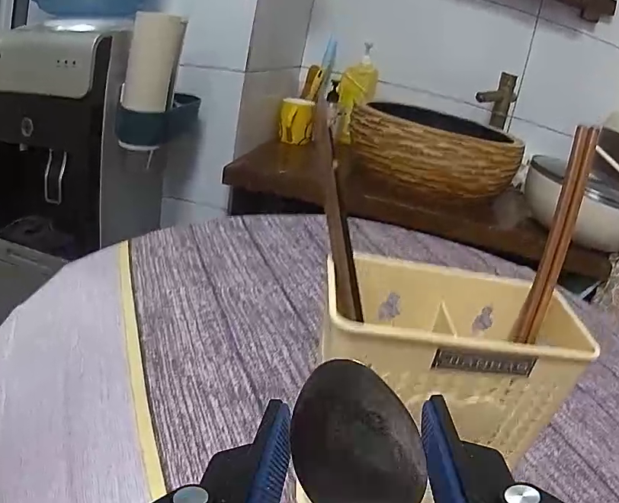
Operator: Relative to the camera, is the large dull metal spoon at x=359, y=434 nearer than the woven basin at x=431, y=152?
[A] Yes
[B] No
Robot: [A] Yes
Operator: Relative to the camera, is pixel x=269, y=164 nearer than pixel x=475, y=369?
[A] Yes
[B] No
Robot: [B] No
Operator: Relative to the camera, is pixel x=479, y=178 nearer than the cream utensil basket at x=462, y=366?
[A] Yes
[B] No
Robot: [B] No
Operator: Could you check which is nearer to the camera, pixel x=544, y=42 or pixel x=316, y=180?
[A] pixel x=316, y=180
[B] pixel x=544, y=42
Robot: [A] pixel x=316, y=180
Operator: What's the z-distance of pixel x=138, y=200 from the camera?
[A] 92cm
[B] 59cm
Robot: [A] 92cm
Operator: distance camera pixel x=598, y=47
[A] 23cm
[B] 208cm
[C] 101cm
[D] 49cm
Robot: [C] 101cm
